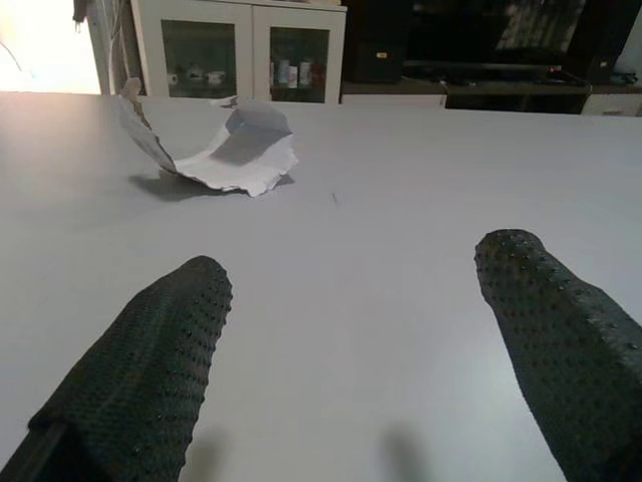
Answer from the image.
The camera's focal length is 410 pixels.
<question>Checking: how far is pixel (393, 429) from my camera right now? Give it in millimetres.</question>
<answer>I'd estimate 160 millimetres.</answer>
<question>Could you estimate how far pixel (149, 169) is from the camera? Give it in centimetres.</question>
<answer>Pixel (149, 169) sits about 38.8 centimetres away.</answer>
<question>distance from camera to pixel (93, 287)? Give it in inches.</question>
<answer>Roughly 8.7 inches from the viewpoint.</answer>
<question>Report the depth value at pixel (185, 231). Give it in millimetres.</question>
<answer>That's 287 millimetres.</answer>
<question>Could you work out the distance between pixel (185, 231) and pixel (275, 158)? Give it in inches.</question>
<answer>My estimate is 5.4 inches.</answer>
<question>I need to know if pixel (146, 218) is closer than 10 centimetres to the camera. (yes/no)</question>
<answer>no</answer>
